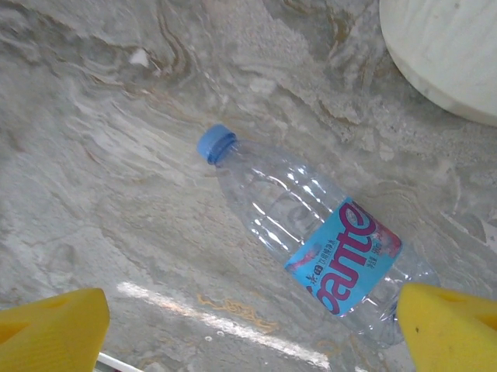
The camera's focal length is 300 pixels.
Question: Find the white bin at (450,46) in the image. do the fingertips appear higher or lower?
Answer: The fingertips are lower in the image.

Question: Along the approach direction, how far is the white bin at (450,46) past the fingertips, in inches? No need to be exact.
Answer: Estimated 5in.

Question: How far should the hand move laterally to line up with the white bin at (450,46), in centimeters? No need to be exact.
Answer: From here, 12cm to the right.

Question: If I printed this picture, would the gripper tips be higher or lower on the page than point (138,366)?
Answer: The gripper tips are higher in the picture.

